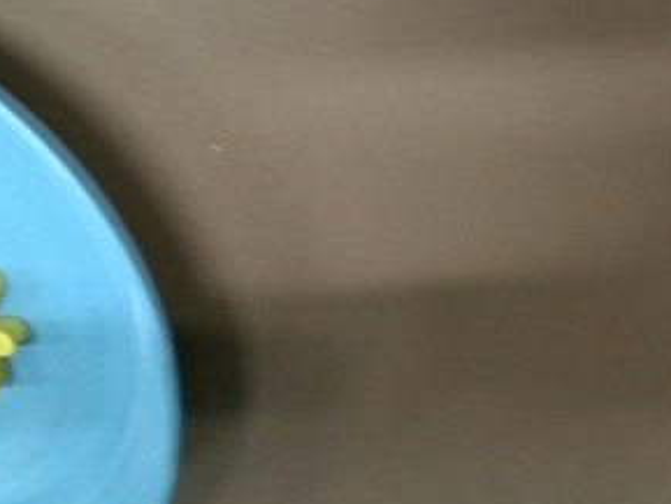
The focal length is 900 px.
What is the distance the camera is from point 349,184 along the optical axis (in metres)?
0.23

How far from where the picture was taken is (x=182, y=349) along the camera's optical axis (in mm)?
258

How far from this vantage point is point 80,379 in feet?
0.86

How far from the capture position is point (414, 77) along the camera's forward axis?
0.21m

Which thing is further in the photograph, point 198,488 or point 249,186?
point 198,488

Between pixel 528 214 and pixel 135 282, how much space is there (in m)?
0.09

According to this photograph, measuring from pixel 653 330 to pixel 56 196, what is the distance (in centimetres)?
15.5

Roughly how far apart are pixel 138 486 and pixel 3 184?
87 mm

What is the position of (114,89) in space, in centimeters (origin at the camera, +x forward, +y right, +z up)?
(22.9, -5.3, 4.0)

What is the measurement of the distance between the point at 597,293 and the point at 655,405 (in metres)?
0.04

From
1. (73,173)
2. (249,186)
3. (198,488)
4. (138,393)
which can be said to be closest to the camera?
(73,173)

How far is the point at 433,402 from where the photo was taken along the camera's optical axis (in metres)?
0.25

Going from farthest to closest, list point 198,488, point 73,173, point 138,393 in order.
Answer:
point 198,488, point 138,393, point 73,173

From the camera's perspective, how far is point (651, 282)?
0.22 m

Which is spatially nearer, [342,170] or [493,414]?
[342,170]

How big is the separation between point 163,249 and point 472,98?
9.1 cm

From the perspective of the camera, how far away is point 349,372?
0.817 ft

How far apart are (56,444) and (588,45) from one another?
0.607 ft

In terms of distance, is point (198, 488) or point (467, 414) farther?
point (198, 488)

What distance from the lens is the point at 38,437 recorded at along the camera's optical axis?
0.28 meters

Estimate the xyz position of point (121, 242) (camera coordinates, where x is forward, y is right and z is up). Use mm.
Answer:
(215, -48, 3)

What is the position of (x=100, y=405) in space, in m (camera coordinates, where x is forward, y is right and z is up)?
(0.263, -0.063, -0.042)

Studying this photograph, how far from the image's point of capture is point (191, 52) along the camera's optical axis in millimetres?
220
